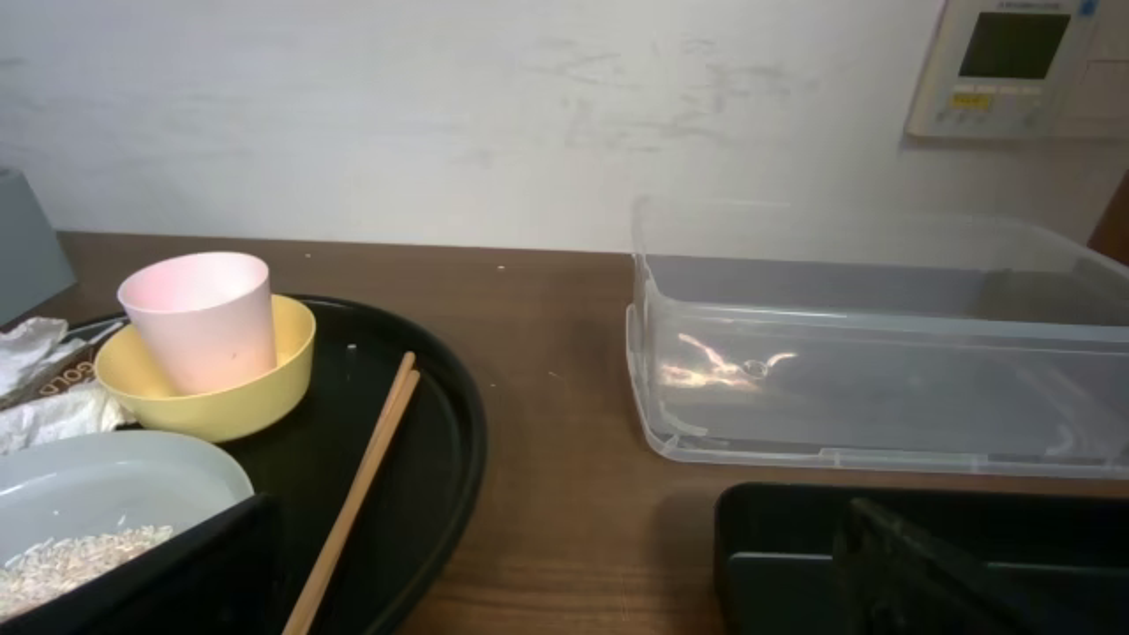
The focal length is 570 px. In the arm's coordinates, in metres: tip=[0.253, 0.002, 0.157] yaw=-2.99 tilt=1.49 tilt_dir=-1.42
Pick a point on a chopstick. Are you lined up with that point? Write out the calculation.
Chopstick: pixel (320, 581)
Spot straight below the gripper: below the image
Gap right in the image ≈ -0.100 m
Gap up in the image ≈ 0.093 m
Image right, in the arm's axes = (cos(yaw), sin(yaw)) = (cos(-2.99), sin(-2.99)) = (-0.989, -0.151)
Image up, in the arm's axes = (-sin(yaw), cos(yaw)) = (0.151, -0.989)
Move = gap right × image right + gap up × image up = -0.100 × (-0.989, -0.151) + 0.093 × (0.151, -0.989) = (0.113, -0.077) m
Goal = tip + move = (0.253, 0.002) + (0.113, -0.077) = (0.366, -0.075) m
Distance to move = √(0.113² + (-0.077)²) = 0.137 m
Lined up (within 0.02 m)? 0.137 ≥ 0.02, so no
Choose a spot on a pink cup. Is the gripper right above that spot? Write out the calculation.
Pink cup: pixel (230, 351)
Spot straight below the gripper: below the image
Gap right in the image ≈ -0.188 m
Gap up in the image ≈ 0.211 m
Image right, in the arm's axes = (cos(yaw), sin(yaw)) = (cos(-2.99), sin(-2.99)) = (-0.989, -0.151)
Image up, in the arm's axes = (-sin(yaw), cos(yaw)) = (0.151, -0.989)
Move = gap right × image right + gap up × image up = -0.188 × (-0.989, -0.151) + 0.211 × (0.151, -0.989) = (0.218, -0.180) m
Goal = tip + move = (0.253, 0.002) + (0.218, -0.180) = (0.471, -0.178) m
Distance to move = √(0.218² + (-0.180)²) = 0.283 m
Lined up (within 0.02 m)? 0.283 ≥ 0.02, so no
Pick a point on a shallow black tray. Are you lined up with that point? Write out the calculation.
Shallow black tray: pixel (300, 457)
Spot straight below the gripper: below the image
Gap right in the image ≈ -0.148 m
Gap up in the image ≈ 0.184 m
Image right, in the arm's axes = (cos(yaw), sin(yaw)) = (cos(-2.99), sin(-2.99)) = (-0.989, -0.151)
Image up, in the arm's axes = (-sin(yaw), cos(yaw)) = (0.151, -0.989)
Move = gap right × image right + gap up × image up = -0.148 × (-0.989, -0.151) + 0.184 × (0.151, -0.989) = (0.174, -0.160) m
Goal = tip + move = (0.253, 0.002) + (0.174, -0.160) = (0.427, -0.158) m
Distance to move = √(0.174² + (-0.160)²) = 0.236 m
Lined up (within 0.02 m)? 0.236 ≥ 0.02, so no
